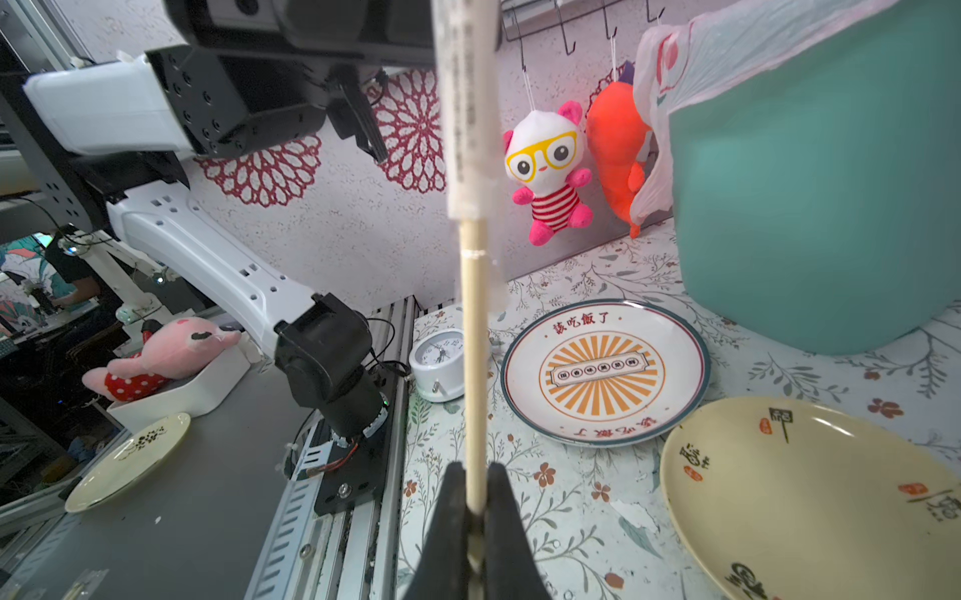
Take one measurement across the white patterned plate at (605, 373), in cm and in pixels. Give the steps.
Physical size: about 19.5 cm
Edges: (501, 373), (709, 373)
Apparent size = 709 - 501 = 208 px
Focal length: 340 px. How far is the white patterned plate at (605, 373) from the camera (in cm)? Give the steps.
Depth = focal length * physical size / apparent size = 340 * 19.5 / 208 = 31.9 cm
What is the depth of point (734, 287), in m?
0.332
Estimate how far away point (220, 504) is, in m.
0.385
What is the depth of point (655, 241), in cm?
55.3
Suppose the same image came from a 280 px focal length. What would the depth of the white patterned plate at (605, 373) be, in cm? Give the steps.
Depth = focal length * physical size / apparent size = 280 * 19.5 / 208 = 26.2 cm
